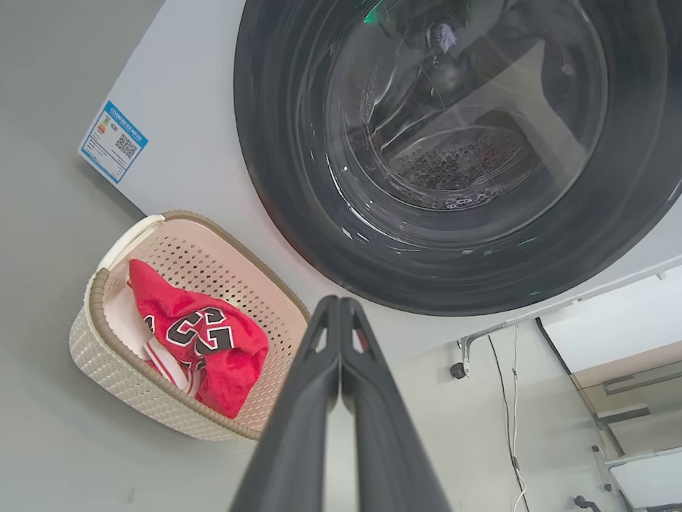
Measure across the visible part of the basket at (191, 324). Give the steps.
Actual span: about 24.2 cm
Edge pixels: (146, 414), (234, 239)
Span in pixels = sqrt((234 - 146)^2 + (414 - 239)^2) = 196 px
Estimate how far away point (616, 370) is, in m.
3.380
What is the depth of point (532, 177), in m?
0.414
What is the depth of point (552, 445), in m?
1.993
